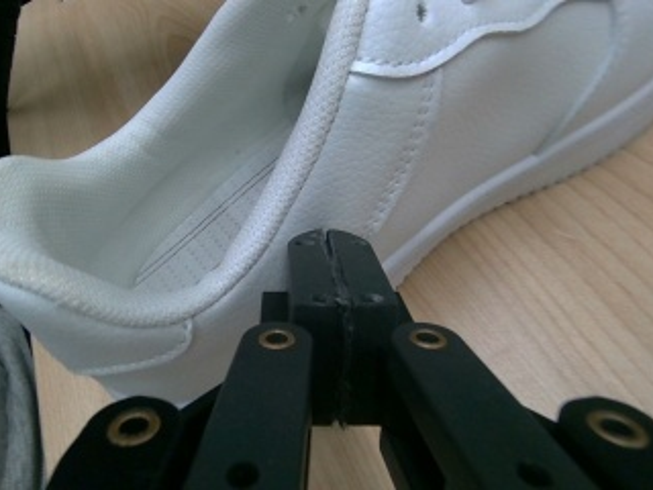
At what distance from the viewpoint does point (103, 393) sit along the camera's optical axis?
0.169 metres

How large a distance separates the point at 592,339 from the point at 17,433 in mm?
226

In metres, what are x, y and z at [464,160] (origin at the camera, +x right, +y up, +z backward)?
(0.041, 0.025, -0.137)

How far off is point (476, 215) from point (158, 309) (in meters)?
0.119

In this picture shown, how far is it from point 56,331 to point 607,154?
189 millimetres

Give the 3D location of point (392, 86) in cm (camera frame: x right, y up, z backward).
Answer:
(1.4, 3.4, -9.8)

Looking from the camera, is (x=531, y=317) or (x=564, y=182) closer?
(x=531, y=317)

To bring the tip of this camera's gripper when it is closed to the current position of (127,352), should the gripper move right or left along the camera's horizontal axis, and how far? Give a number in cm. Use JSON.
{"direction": "left", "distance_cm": 4.6}

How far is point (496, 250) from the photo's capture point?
16.6 cm

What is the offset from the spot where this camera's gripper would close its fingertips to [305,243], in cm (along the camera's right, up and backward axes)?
(-0.4, 0.9, 1.1)

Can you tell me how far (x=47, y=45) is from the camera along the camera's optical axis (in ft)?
1.045

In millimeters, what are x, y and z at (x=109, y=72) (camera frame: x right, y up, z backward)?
(-144, 115, -281)

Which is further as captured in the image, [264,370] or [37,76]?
[37,76]

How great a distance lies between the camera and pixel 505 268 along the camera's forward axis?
0.161 meters

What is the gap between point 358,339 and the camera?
0.078m

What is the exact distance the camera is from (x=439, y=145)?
0.123 meters

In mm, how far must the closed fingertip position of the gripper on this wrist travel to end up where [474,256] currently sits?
76

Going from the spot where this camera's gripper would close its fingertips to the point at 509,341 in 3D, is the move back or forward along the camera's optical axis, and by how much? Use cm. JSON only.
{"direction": "forward", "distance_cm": 3.6}

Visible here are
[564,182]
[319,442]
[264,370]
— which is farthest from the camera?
[564,182]

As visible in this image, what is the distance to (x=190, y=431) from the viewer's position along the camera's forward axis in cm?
6.0

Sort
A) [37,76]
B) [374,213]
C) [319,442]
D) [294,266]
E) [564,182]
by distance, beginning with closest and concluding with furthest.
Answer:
[294,266], [374,213], [319,442], [564,182], [37,76]

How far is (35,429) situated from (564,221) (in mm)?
233

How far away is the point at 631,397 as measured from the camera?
0.135 metres

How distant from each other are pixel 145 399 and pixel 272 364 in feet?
0.060

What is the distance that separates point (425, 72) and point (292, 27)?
6.3 cm

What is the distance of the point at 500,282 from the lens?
15.9 centimetres
